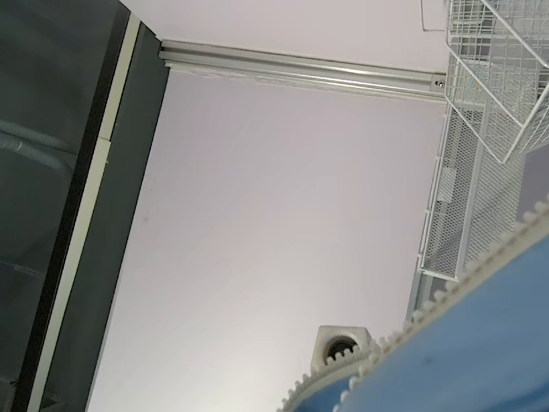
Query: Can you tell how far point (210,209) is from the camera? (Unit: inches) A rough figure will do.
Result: 33 in.
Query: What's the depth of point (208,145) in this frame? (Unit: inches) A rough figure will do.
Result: 34 in.
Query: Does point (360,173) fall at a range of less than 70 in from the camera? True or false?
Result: True.
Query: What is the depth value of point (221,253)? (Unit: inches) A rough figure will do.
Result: 32 in.
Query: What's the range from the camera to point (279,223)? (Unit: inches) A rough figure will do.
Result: 31 in.
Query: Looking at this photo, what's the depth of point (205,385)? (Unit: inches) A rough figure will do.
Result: 31 in.
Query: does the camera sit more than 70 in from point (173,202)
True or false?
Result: False.
